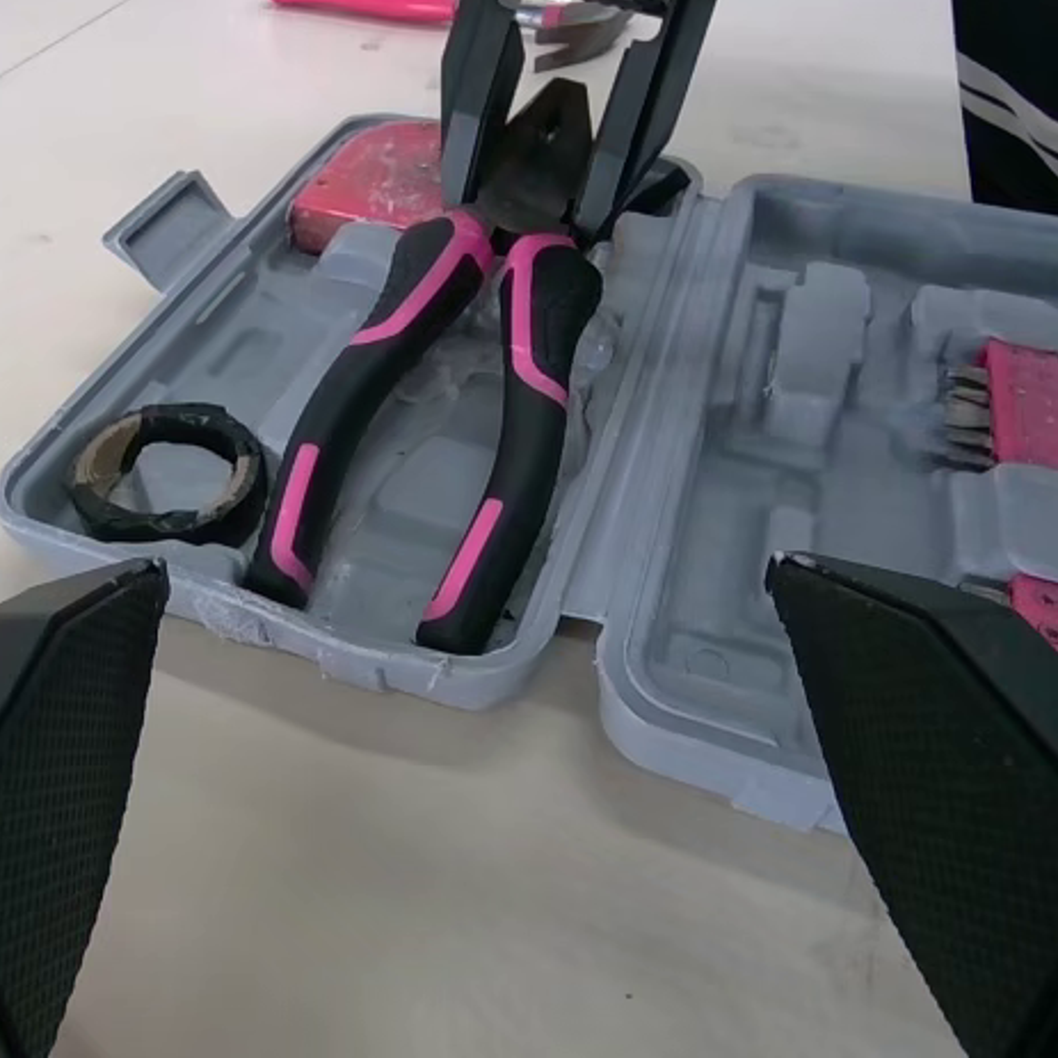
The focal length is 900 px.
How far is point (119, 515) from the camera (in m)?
0.18
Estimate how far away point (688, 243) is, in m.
0.25
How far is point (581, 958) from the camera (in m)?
0.13
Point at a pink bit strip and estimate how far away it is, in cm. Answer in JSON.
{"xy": [474, 241], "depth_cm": 21.3}
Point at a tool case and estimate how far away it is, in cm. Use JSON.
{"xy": [778, 337], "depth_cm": 22.0}
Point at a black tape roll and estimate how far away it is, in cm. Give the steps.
Position in the image: (163, 423)
Opposite edges: (72, 468), (263, 476)
Size in the image = √((263 − 72)² + (476 − 468)²) = 191 px
Actual size ≈ 4.2 cm
Distance = focal length × actual size ÷ size in the image = 900 × 4.2 ÷ 191 = 19.8 cm
